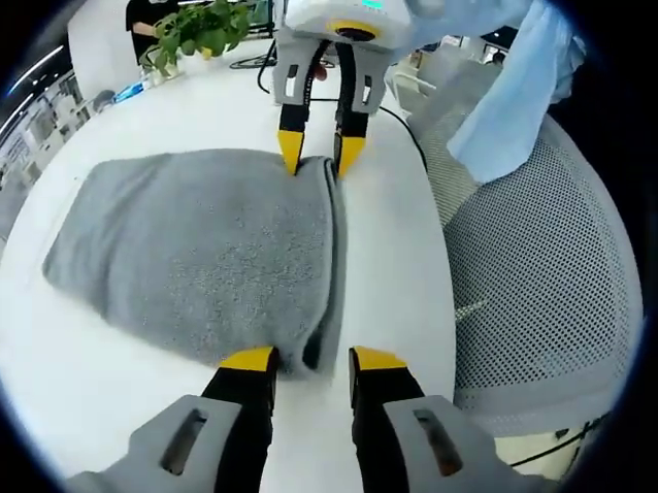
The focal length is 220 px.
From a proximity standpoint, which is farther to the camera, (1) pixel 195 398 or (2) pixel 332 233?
(2) pixel 332 233

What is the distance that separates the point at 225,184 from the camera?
172mm

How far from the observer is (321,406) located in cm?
10.7

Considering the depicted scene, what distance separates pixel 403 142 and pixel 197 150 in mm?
260

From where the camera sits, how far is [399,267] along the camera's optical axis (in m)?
0.16

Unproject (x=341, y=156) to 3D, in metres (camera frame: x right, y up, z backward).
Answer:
(0.011, 0.078, -0.179)

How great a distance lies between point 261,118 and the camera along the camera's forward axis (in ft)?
0.85

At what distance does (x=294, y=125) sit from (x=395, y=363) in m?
0.18

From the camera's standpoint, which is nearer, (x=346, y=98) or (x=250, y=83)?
(x=346, y=98)

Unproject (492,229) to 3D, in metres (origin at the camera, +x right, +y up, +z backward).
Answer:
(0.158, 0.017, -0.168)

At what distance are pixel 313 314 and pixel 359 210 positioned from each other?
0.10 meters

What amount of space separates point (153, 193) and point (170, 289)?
11.0cm

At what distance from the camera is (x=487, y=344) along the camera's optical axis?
0.432ft

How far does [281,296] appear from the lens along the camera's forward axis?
0.13 m

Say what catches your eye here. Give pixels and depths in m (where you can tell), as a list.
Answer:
- white table (391,267): 0.162 m
- light blue cloth (515,92)
- grey mesh chair (535,288)
- black cable (415,140)
- grey towel (205,247): 0.141 m
- potted plant (190,30)

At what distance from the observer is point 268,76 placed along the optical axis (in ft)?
1.25

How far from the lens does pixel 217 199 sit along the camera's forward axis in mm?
163

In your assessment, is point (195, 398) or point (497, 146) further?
point (497, 146)
